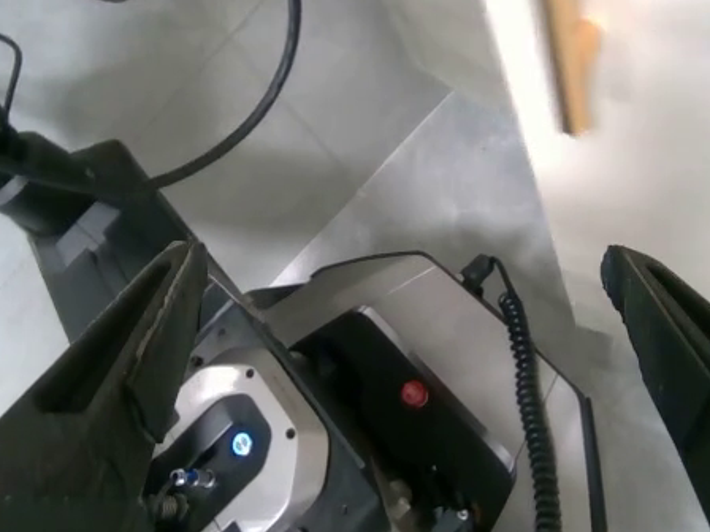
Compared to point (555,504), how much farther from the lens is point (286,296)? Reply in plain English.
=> Looks like 21.3 cm.
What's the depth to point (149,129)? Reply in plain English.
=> 65.3 cm.
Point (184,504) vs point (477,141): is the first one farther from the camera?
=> No.
